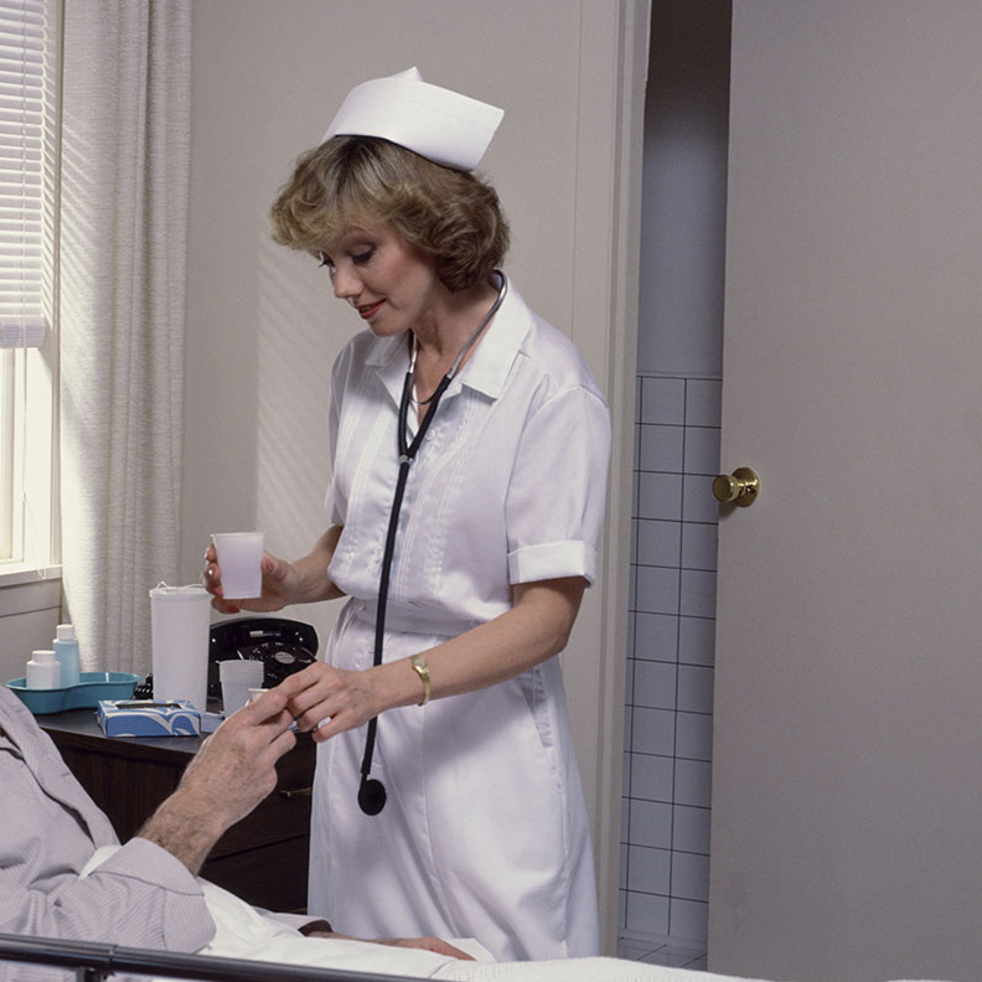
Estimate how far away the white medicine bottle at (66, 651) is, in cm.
281.8
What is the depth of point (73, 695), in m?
2.80
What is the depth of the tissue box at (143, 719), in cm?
257.6
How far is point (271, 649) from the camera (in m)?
2.91
